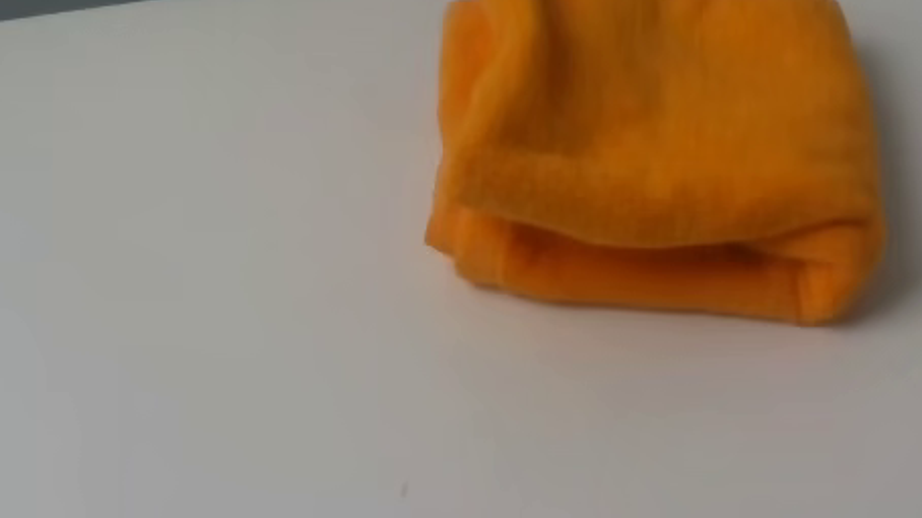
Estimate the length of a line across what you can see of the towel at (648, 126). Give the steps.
Actual size ≈ 17.8 cm
Opposite edges: (438, 107), (875, 147)
Apparent size = sqrt((875 - 438)^2 + (147 - 107)^2) = 439 px
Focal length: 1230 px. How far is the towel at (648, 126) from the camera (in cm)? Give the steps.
Depth = focal length * actual size / apparent size = 1230 * 17.8 / 439 = 49.9 cm
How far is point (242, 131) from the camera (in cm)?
61.0
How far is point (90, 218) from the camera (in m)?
0.575
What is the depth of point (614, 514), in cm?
45.3
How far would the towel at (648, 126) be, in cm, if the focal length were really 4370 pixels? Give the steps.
Depth = focal length * actual size / apparent size = 4370 * 17.8 / 439 = 177.2 cm
